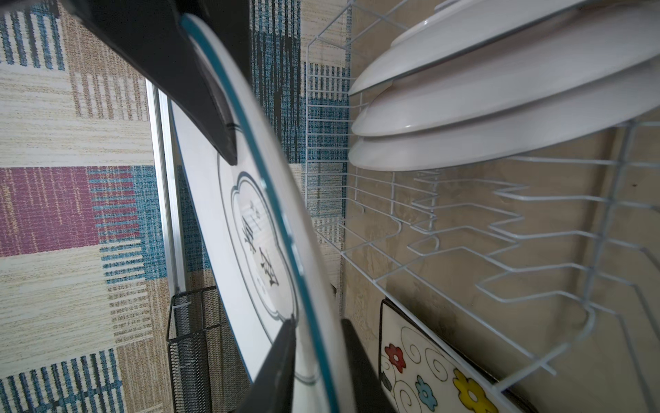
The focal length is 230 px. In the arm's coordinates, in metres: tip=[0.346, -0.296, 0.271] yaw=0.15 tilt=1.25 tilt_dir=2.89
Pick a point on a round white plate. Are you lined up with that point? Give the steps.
Round white plate: pixel (569, 115)
Spot straight below the gripper: (614, 257)
Gap right in the image ≈ 0.025 m, ignoring height (the point only appears left of the landing spot because of the viewpoint)
Gap up in the image ≈ 0.084 m
Image right, in the arm's axes = (cos(yaw), sin(yaw)) = (cos(0.15), sin(0.15)) = (0.989, 0.149)
Image up, in the arm's axes = (-sin(yaw), cos(yaw)) = (-0.149, 0.989)
Move = gap right * image right + gap up * image up = 0.025 * (0.989, 0.149) + 0.084 * (-0.149, 0.989) = (0.012, 0.087) m
Goal = tip + move = (0.346, -0.296) + (0.012, 0.087) = (0.358, -0.209) m
Length of the move = sqrt(0.012^2 + 0.087^2) = 0.088 m
Lined up (within 0.02 m)? 0.088 >= 0.02, so no
